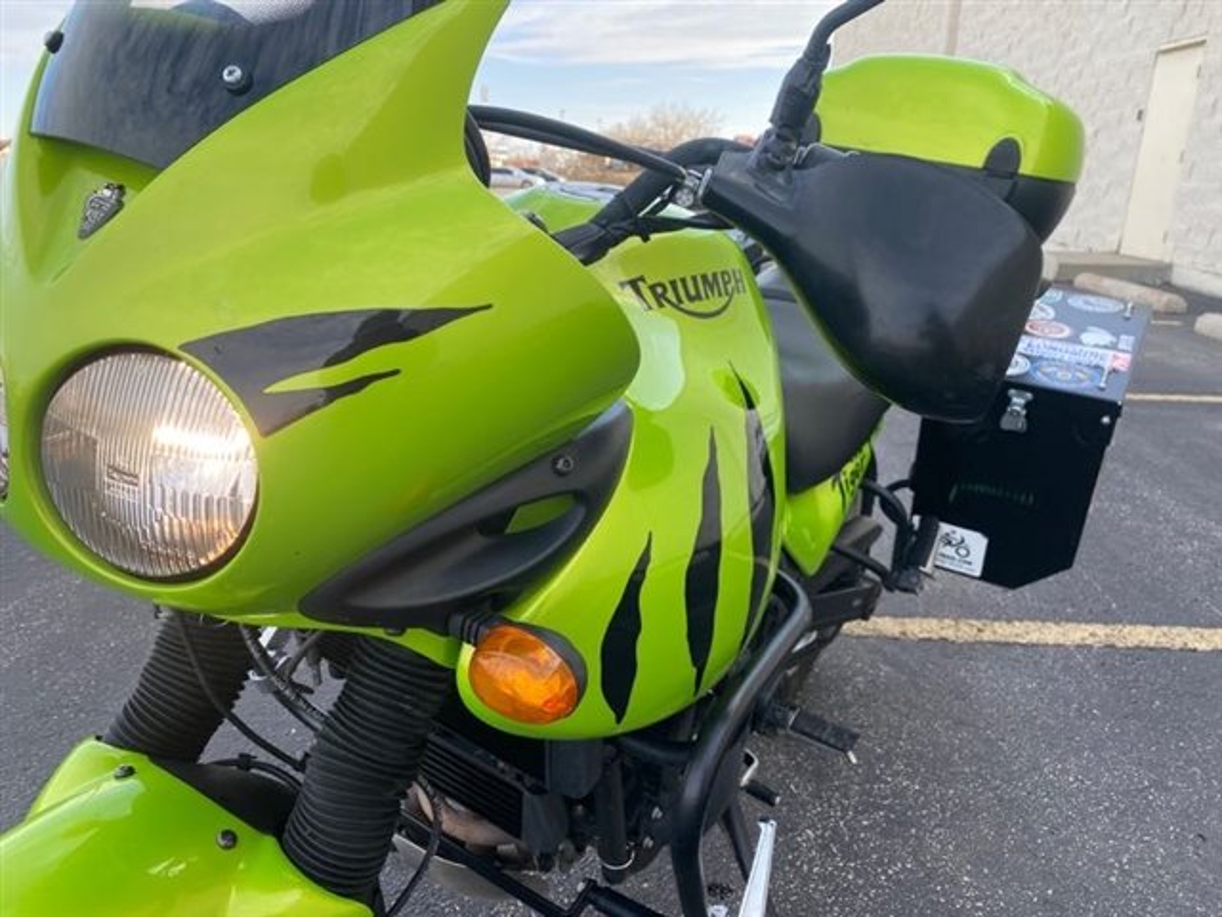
1. Width across the turn signal lens seen at x=524, y=677, please. Round it. Reply in plain English.
The physical width of the turn signal lens seen at x=524, y=677 comes out to 9 cm.
2. Does a 6 cm opening suffice to grasp the headlight lens seen at x=149, y=465 across its width? Return a boolean.
false
